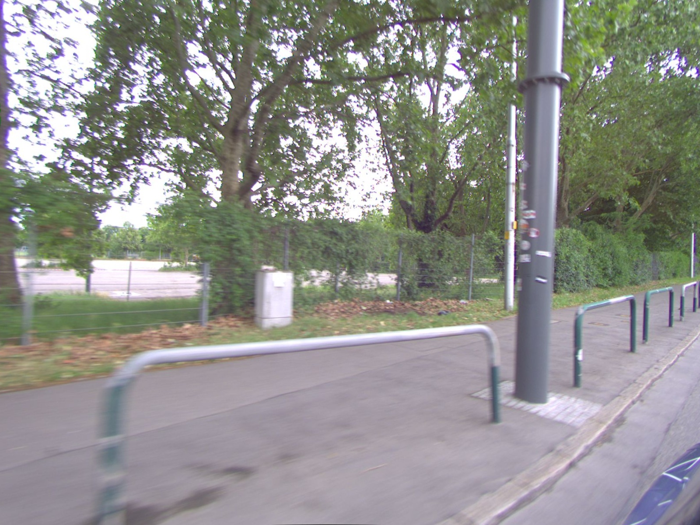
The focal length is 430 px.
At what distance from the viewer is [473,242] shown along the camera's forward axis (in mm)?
14056

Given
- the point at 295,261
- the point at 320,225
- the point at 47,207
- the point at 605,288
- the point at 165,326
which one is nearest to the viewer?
the point at 47,207

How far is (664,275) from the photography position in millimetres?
33520

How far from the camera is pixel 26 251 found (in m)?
5.25

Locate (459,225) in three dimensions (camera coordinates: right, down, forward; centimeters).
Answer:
(754, -248, 3063)

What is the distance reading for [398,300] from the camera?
43.1 ft

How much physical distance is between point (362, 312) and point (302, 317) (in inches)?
92.2

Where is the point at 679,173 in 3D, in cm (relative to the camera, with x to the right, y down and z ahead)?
(2165, -568, 2974)

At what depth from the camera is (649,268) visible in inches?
1098

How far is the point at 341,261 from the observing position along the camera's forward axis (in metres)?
11.8

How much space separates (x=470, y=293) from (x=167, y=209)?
33.5ft

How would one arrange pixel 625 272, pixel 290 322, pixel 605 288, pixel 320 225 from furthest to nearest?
pixel 625 272, pixel 605 288, pixel 320 225, pixel 290 322

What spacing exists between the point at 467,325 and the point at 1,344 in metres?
7.70

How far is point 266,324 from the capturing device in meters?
7.66

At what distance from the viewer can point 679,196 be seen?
26957 millimetres

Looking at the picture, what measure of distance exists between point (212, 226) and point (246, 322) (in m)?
1.81

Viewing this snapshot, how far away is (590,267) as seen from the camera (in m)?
19.3

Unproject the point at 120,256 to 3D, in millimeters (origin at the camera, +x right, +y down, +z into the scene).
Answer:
(-3327, -90, 6130)

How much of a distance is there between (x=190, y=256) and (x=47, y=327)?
2.21 meters

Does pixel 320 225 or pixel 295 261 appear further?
pixel 320 225

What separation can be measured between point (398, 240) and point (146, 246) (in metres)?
8.22
